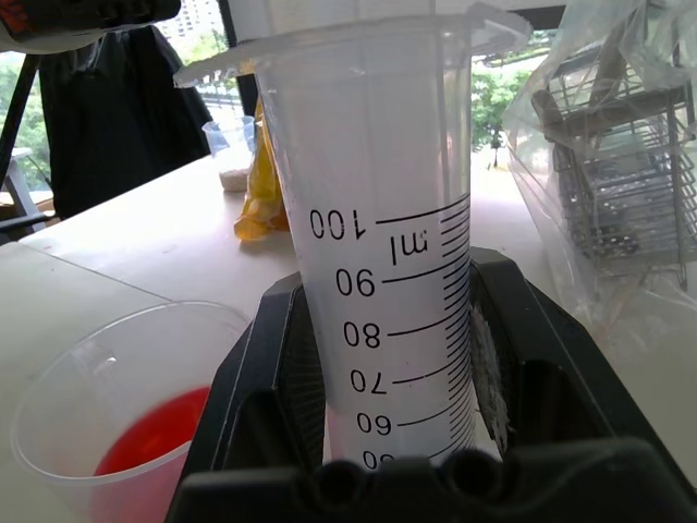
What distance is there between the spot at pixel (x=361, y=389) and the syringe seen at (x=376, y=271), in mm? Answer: I get 26 mm.
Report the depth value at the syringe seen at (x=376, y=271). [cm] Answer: Somewhere near 7.0 cm.
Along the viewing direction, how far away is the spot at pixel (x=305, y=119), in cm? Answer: Its depth is about 6.5 cm.
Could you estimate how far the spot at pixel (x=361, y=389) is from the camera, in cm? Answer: It's 8.2 cm away.
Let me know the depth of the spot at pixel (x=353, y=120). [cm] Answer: Looks like 6.3 cm.
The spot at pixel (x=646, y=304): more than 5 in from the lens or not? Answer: yes
